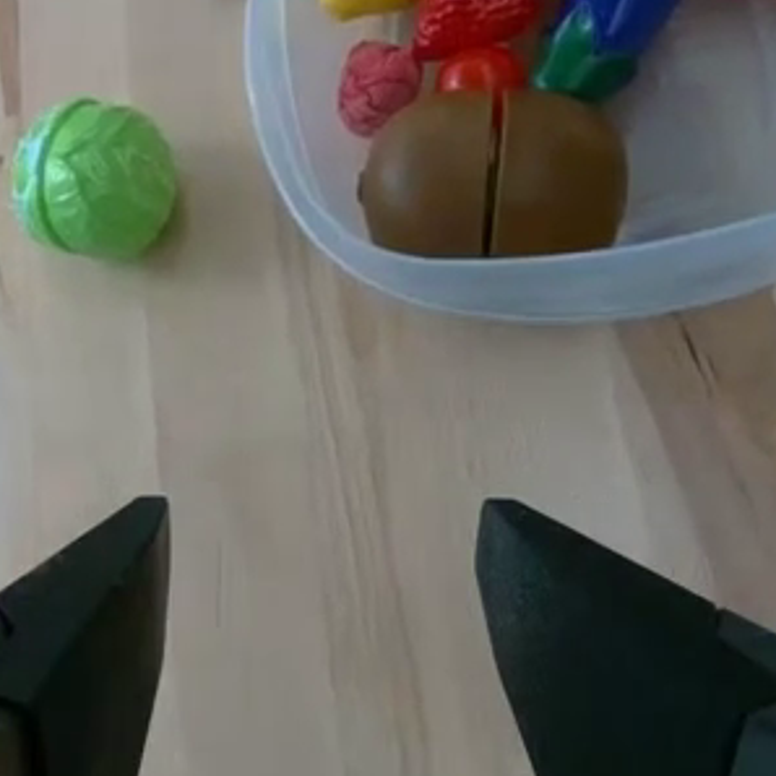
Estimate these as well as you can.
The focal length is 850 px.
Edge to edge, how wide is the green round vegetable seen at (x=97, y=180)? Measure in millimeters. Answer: About 49 millimeters, judging by the image.
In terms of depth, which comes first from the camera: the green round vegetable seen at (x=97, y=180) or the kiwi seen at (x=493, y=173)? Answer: The kiwi.
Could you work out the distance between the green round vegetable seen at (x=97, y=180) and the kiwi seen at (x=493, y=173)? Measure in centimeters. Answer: Around 11.3 centimeters.
